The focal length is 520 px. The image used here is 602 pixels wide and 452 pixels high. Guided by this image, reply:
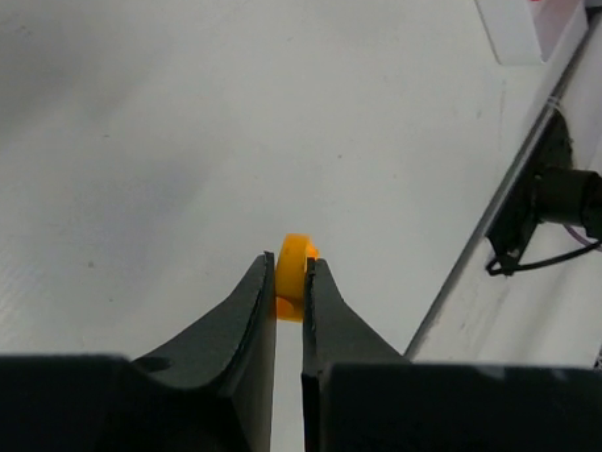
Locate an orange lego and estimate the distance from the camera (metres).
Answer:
[293, 269], 0.133 metres

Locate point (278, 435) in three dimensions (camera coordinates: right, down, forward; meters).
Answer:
(-0.002, 0.021, 0.052)

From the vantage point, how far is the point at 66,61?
0.772ft

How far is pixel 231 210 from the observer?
31.2cm

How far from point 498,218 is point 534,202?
64 millimetres

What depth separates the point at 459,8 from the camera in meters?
0.43

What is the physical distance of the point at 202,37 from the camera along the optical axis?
0.28 meters

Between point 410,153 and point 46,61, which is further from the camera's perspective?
point 410,153

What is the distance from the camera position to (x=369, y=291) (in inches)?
16.38

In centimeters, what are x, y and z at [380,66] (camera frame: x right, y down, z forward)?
(5.9, -11.9, 37.9)

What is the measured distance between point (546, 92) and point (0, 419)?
0.65 m

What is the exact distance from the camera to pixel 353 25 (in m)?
0.35

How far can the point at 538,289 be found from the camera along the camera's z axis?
655mm

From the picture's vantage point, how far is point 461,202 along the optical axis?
49.2 cm

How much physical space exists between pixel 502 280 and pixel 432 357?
0.14m

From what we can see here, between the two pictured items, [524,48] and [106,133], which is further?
[524,48]

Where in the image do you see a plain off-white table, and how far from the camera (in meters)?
(157, 83), 0.266 meters

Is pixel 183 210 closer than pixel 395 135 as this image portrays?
Yes

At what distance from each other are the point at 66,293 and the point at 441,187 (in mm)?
327
